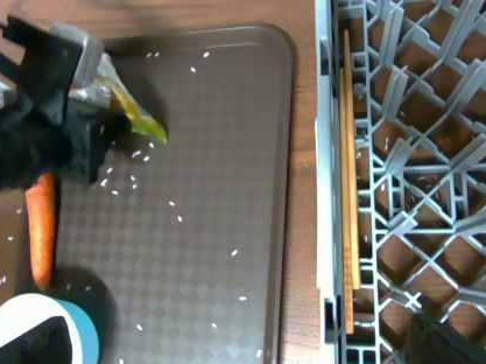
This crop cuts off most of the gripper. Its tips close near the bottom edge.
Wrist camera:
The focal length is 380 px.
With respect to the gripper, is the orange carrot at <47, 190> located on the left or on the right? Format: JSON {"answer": "left"}
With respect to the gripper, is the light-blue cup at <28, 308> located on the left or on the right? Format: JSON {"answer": "left"}
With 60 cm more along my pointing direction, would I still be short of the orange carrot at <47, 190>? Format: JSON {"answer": false}
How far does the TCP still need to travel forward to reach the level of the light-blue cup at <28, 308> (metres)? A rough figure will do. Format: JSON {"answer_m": 0.22}
